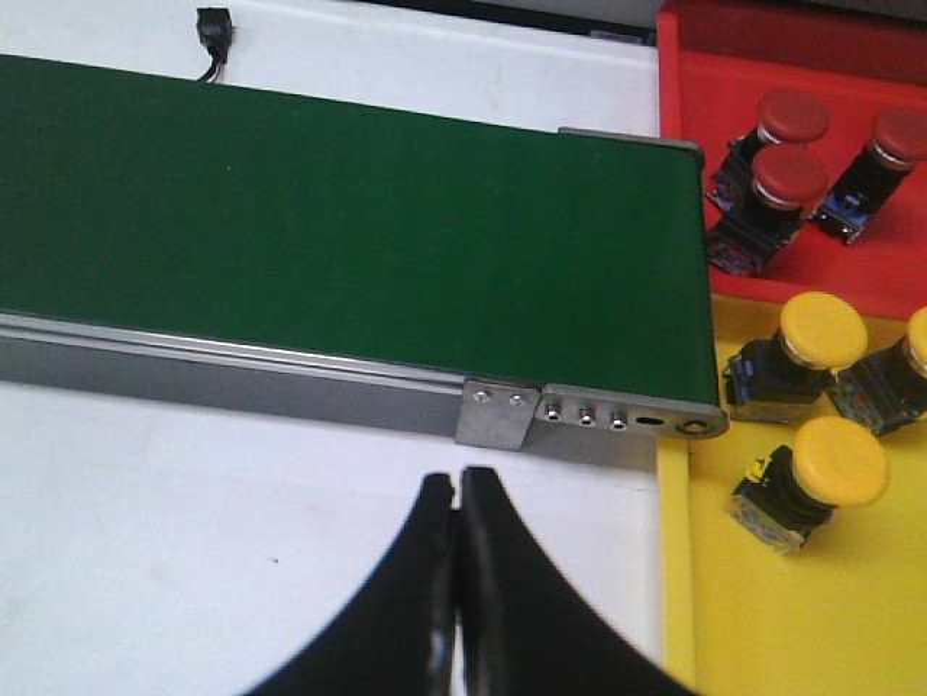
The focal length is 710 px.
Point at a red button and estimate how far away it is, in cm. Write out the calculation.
Position in the image: (793, 116)
Edge pixels: (761, 116), (827, 116)
Apparent size = 827 − 761 = 66 px
True size ≈ 3.6 cm
Depth = focal length × true size ÷ apparent size = 710 × 3.6 ÷ 66 = 38.7 cm
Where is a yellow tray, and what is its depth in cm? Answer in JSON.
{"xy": [829, 616], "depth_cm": 32.6}
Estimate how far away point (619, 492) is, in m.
0.350
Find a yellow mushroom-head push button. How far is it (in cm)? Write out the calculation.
Position in the image: (777, 376)
Edge pixels: (738, 418), (850, 306)
Apparent size = √((850 − 738)² + (418 − 306)²) = 158 px
True size ≈ 8.0 cm
Depth = focal length × true size ÷ apparent size = 710 × 8.0 ÷ 158 = 35.9 cm
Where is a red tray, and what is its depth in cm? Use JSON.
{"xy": [729, 51], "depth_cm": 52.0}
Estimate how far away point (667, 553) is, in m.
0.312
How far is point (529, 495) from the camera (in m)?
0.347
